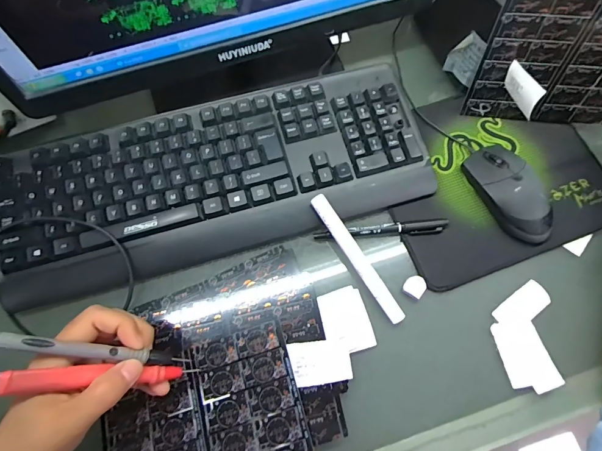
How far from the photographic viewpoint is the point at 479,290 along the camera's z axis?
0.349m

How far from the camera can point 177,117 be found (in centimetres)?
38.0

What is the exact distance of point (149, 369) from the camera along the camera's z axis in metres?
0.278

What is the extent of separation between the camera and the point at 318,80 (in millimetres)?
398

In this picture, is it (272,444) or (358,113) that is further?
(358,113)

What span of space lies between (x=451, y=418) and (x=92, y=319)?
1.013 feet

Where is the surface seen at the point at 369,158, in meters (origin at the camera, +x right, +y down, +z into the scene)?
(0.072, -0.070, 0.370)

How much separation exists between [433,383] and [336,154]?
243 mm

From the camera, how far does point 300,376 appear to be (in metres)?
0.315

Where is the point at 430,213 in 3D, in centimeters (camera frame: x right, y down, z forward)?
(13.9, -1.4, 37.7)

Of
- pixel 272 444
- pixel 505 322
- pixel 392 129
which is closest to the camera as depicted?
pixel 272 444

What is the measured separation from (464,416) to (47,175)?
1.491 feet

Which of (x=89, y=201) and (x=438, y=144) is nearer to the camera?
(x=89, y=201)

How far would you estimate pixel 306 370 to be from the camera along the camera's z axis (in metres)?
0.317

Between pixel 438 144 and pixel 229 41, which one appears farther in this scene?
pixel 438 144

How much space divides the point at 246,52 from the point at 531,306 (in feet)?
1.257

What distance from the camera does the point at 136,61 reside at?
35.1 centimetres

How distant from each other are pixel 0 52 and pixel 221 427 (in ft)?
1.172

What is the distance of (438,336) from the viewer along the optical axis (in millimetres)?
339

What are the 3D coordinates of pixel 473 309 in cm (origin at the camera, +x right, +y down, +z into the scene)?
(17.1, 8.3, 34.4)

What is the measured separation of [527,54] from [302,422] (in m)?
0.405

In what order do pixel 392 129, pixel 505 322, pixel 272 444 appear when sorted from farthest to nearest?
pixel 392 129
pixel 505 322
pixel 272 444

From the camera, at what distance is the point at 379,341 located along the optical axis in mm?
337
